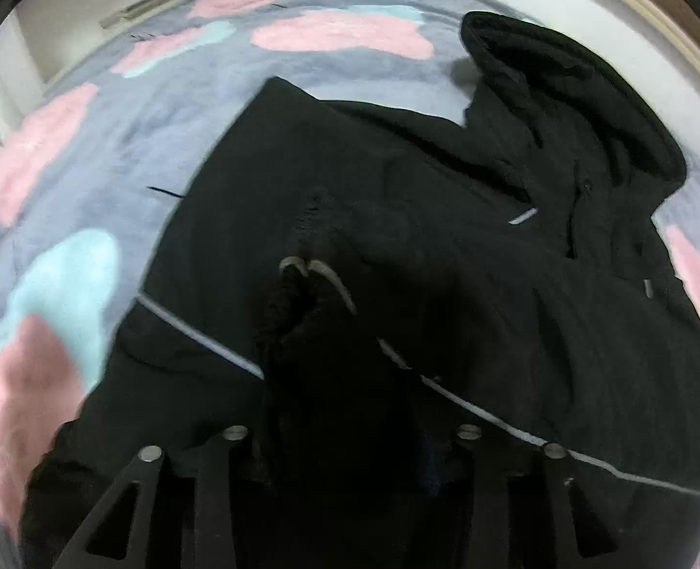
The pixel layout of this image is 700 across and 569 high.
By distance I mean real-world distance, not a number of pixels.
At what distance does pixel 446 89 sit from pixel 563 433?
29.4 cm

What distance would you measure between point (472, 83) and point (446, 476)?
1.086 feet

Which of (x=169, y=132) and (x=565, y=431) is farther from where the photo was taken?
(x=169, y=132)

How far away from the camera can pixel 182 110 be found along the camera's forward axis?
0.241 metres

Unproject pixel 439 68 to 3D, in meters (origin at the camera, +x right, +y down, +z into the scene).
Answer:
(0.096, -0.237, 0.252)

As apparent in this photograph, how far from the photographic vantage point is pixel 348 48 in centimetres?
27.5

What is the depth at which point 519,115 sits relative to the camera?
8.12 inches

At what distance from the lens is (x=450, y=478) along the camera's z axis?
5.9 centimetres

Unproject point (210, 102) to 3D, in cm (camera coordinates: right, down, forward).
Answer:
(-14.3, -18.9, 24.0)

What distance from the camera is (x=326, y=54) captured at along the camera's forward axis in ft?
0.889

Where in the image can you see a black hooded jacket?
[449, 211]

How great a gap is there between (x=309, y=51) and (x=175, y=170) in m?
0.223

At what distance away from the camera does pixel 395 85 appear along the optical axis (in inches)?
9.25

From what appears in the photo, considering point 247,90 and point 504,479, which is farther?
point 247,90

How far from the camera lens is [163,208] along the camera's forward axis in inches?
7.16

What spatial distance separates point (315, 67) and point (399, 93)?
108 mm

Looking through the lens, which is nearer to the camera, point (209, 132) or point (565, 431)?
point (565, 431)

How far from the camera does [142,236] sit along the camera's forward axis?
17.1 centimetres
